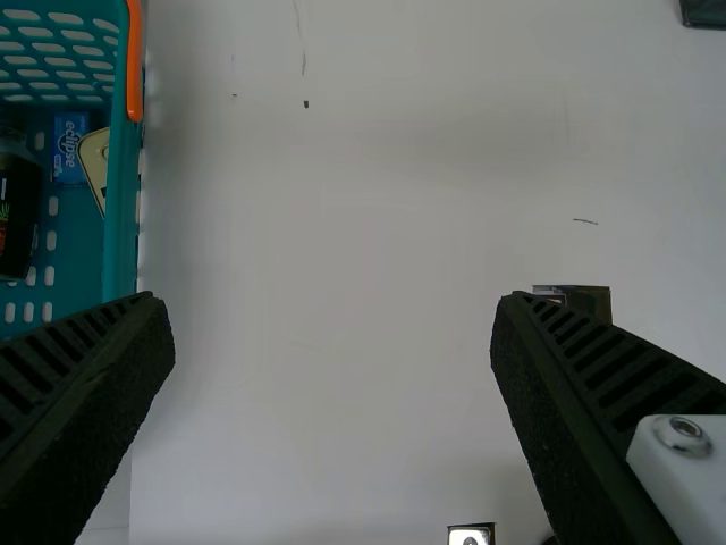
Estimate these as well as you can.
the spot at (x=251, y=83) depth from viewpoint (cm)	36
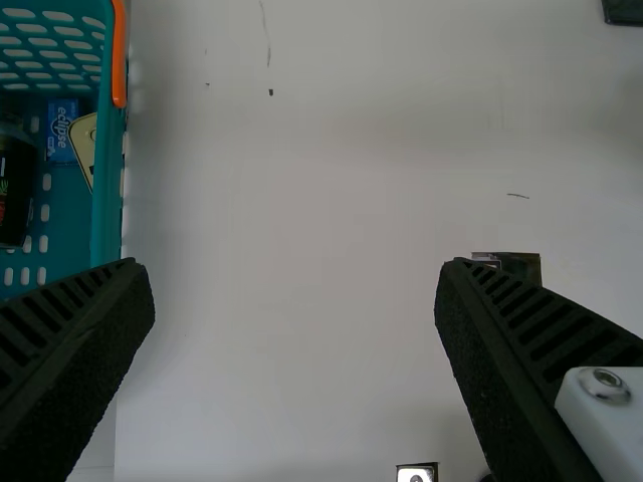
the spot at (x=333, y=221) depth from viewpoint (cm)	36
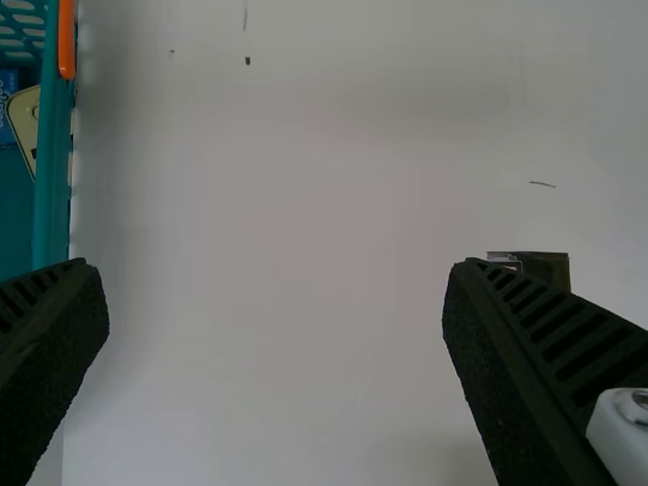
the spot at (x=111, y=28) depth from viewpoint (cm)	35
